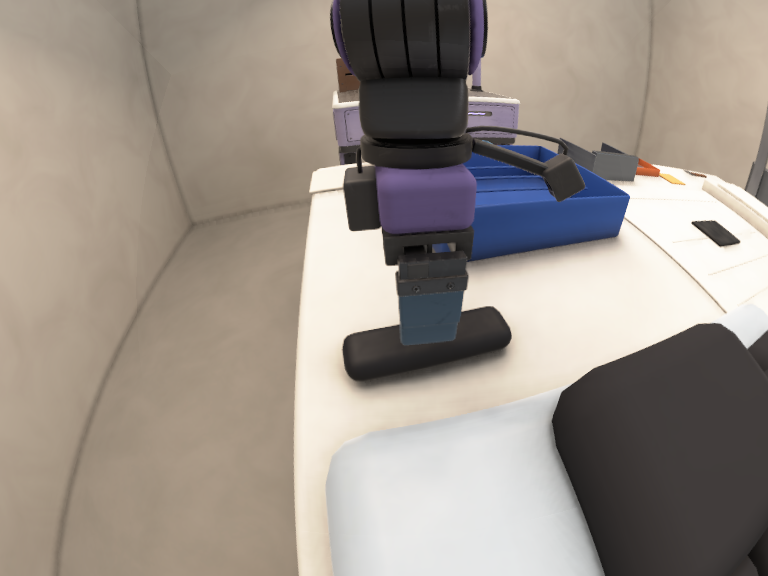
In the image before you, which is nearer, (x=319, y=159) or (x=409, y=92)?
(x=409, y=92)

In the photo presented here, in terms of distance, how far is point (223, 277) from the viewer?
5.912 feet

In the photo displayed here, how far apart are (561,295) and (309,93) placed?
2320 mm

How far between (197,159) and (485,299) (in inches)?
103.90

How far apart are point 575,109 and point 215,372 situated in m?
3.416

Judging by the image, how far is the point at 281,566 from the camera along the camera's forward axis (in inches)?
25.61

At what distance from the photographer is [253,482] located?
87.2cm

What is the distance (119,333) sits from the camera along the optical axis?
1383 millimetres

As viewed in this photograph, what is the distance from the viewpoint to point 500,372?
0.269m

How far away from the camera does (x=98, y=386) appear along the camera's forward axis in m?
1.116

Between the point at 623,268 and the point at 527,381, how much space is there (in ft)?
0.900

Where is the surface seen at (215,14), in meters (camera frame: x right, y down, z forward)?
(-1.213, -1.969, 1.423)

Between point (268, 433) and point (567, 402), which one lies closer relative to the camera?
point (567, 402)

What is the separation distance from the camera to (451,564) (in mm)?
105

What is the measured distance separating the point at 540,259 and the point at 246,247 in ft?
6.737

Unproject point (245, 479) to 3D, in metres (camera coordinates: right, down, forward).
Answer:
(-0.479, 0.663, 0.878)

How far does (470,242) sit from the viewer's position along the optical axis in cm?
17.7

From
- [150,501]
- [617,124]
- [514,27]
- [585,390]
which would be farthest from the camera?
[617,124]

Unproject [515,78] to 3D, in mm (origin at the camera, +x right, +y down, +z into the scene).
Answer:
(1088, -1734, 2050)

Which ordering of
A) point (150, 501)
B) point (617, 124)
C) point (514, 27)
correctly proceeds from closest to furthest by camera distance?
point (150, 501), point (514, 27), point (617, 124)

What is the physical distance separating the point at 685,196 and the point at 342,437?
1.061m

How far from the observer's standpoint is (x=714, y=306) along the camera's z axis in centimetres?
28.8
